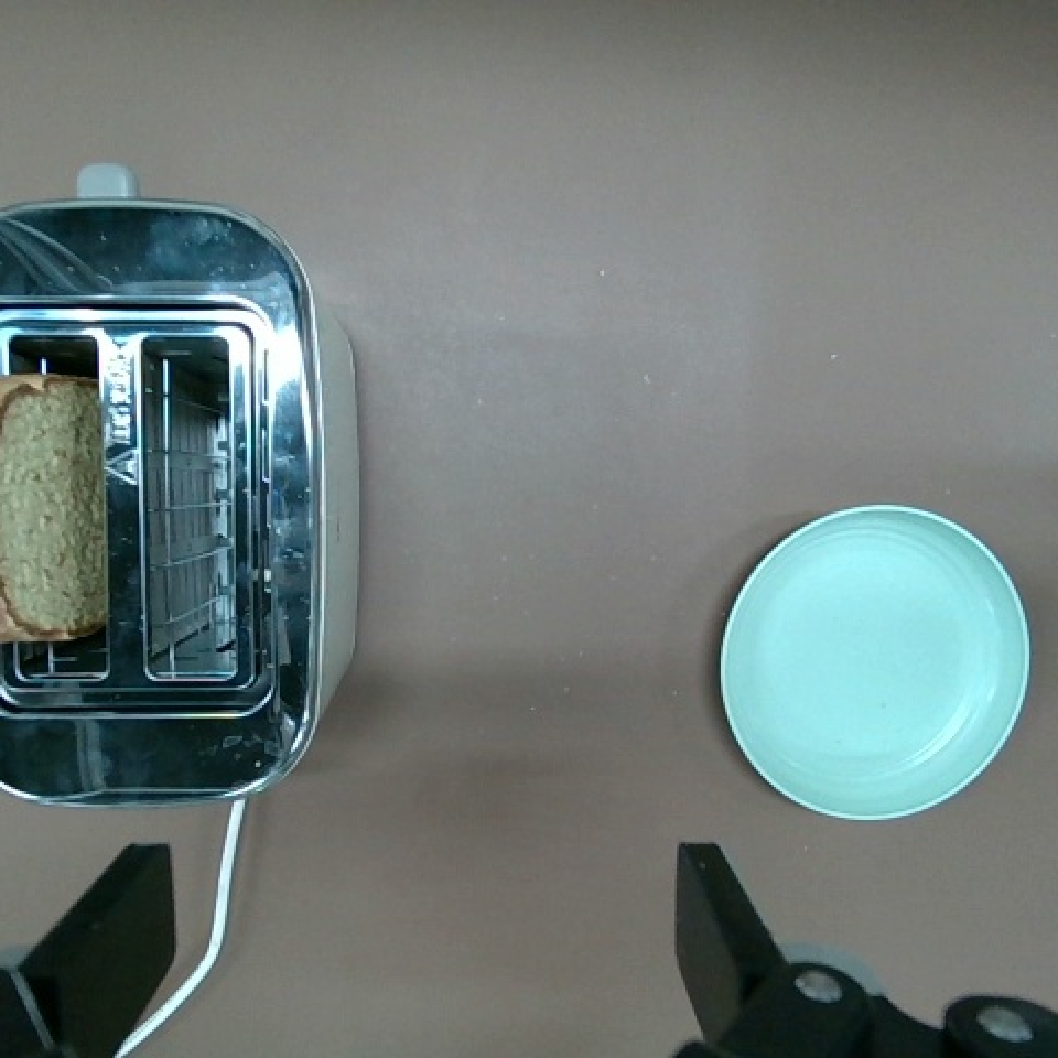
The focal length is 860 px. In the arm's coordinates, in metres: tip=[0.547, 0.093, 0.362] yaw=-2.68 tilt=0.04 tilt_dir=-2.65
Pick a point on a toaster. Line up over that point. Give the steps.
Toaster: at (177, 303)
Where the gripper would land: (443, 587)
Error right in the image ~ -0.100 m
Error up in the image ~ 0.142 m
Image right, in the arm's axes = (cos(yaw), sin(yaw)) = (cos(-2.68), sin(-2.68)) = (-0.895, -0.445)
Image up, in the arm's axes = (-sin(yaw), cos(yaw)) = (0.445, -0.895)
Move = error right * image right + error up * image up = -0.100 * (-0.895, -0.445) + 0.142 * (0.445, -0.895) = (0.153, -0.083) m
New position = tip + move = (0.547, 0.093) + (0.153, -0.083) = (0.700, 0.010) m
Distance to move = sqrt(0.153**2 + (-0.083)**2) = 0.174 m
Lined up before the move (within 0.02 m)? 0.174 >= 0.02, so no
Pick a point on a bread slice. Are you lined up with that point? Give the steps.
Bread slice: at (20, 435)
Where the gripper would land: (443, 587)
Error right in the image ~ -0.153 m
Error up in the image ~ 0.090 m
Image right, in the arm's axes = (cos(yaw), sin(yaw)) = (cos(-2.68), sin(-2.68)) = (-0.895, -0.445)
Image up, in the arm's axes = (-sin(yaw), cos(yaw)) = (0.445, -0.895)
Move = error right * image right + error up * image up = -0.153 * (-0.895, -0.445) + 0.090 * (0.445, -0.895) = (0.177, -0.012) m
New position = tip + move = (0.547, 0.093) + (0.177, -0.012) = (0.724, 0.081) m
Distance to move = sqrt(0.177**2 + (-0.012)**2) = 0.177 m
Lined up (within 0.02 m)? 0.177 >= 0.02, so no
